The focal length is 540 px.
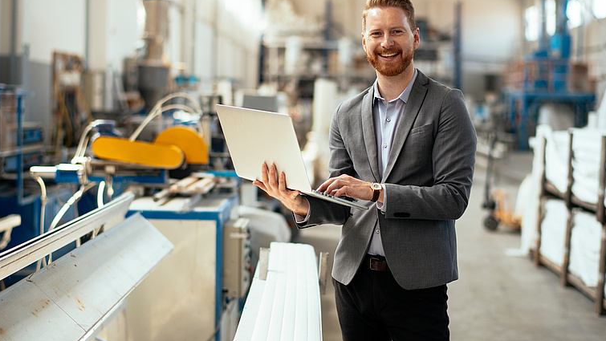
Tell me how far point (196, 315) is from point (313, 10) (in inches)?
726

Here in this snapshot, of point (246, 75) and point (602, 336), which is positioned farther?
point (246, 75)

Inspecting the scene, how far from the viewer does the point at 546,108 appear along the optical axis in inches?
446

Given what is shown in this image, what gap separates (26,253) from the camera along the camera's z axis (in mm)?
1213

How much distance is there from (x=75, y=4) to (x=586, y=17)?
44.3ft

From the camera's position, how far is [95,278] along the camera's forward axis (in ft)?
4.80

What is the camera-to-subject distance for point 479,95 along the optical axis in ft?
65.1

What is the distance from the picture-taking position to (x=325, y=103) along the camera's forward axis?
6926 millimetres

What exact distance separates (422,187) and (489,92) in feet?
64.6

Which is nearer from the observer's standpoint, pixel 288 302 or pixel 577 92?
pixel 288 302

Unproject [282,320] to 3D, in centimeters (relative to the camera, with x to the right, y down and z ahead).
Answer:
(-6, 43, 155)

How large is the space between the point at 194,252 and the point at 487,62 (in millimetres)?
19578

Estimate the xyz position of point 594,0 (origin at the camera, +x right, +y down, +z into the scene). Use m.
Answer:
(7.47, -4.36, 13.78)

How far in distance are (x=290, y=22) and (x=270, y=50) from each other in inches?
115

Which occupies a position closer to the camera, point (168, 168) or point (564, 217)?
point (168, 168)

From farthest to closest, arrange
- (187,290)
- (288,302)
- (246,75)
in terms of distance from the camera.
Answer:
(246,75), (187,290), (288,302)

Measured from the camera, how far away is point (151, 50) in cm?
709

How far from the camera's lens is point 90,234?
226 centimetres

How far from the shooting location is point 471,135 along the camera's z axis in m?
1.35

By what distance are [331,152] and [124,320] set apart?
131 centimetres

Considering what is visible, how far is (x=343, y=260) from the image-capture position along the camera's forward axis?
4.98ft

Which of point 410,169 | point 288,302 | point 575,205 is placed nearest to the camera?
point 410,169

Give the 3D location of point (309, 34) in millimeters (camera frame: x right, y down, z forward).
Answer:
(185, -3897, 15448)
